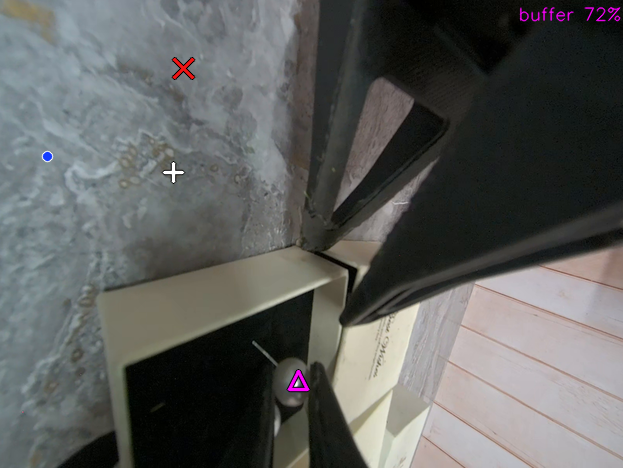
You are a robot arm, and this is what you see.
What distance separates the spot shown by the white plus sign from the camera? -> 7.7 cm.
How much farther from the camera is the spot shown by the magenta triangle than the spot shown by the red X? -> 2.2 cm.
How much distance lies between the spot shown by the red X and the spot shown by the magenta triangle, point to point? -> 10.2 cm.
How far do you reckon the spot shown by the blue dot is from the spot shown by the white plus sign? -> 2.8 cm.
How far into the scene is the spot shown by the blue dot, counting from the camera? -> 5.6 cm.
